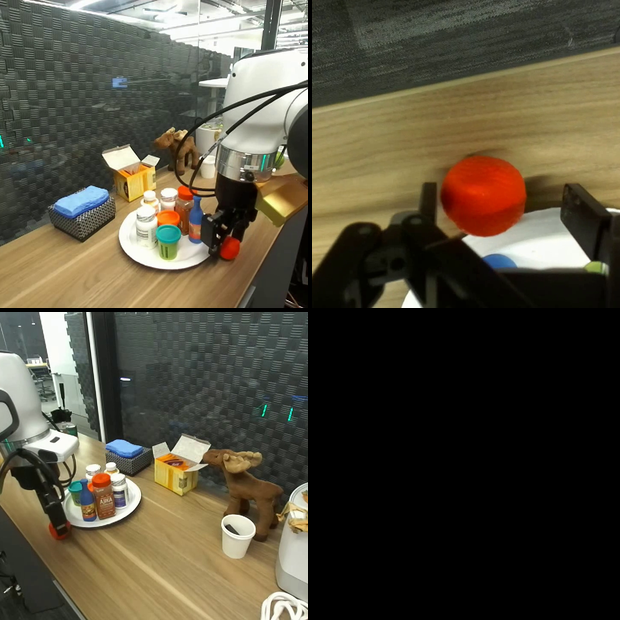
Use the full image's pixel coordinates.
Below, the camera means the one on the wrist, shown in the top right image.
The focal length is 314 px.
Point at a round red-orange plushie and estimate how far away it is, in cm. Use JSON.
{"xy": [483, 195], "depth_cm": 14.7}
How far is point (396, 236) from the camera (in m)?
0.118
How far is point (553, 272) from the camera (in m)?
0.096
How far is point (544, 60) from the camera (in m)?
0.168
